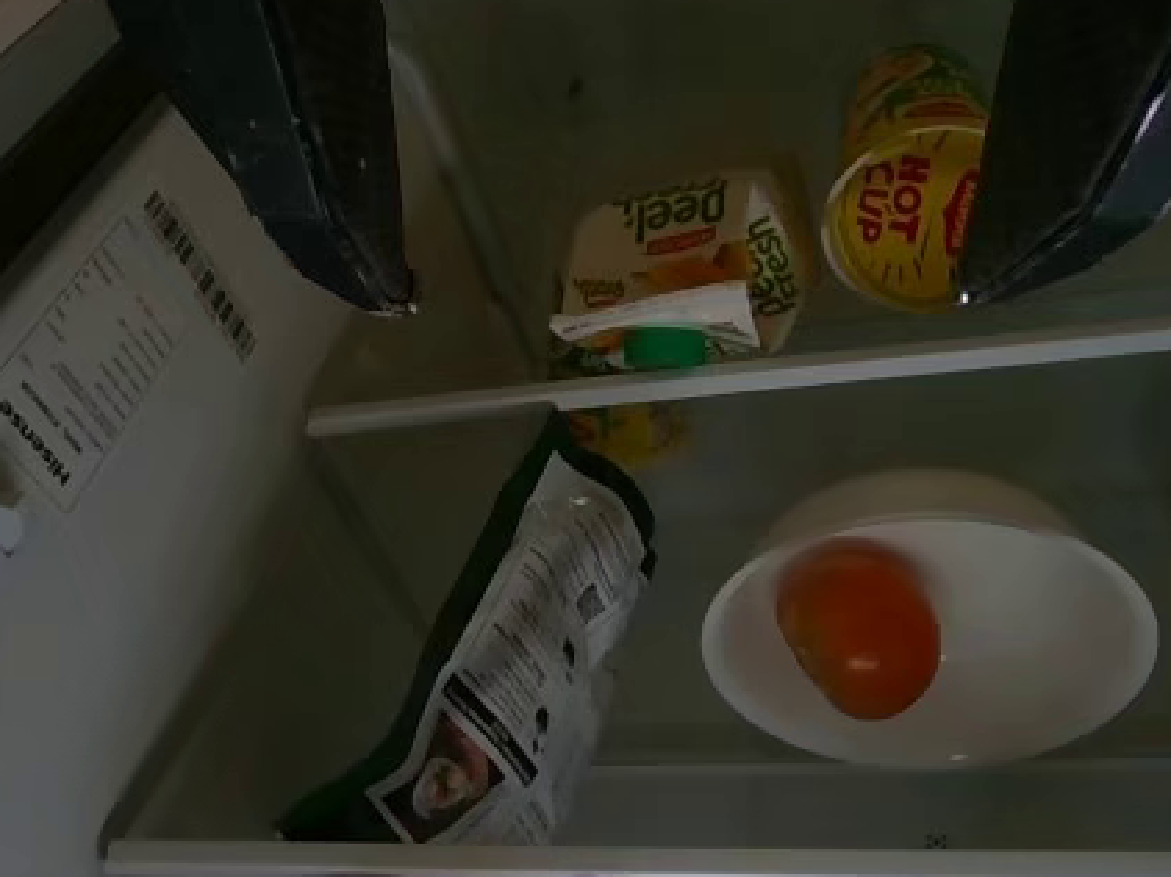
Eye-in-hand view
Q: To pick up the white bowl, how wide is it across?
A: 163 millimetres.
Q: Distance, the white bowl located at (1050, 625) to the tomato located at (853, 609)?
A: 80 millimetres.
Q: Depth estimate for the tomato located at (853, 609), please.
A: 424 millimetres.
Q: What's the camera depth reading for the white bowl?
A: 430 millimetres.
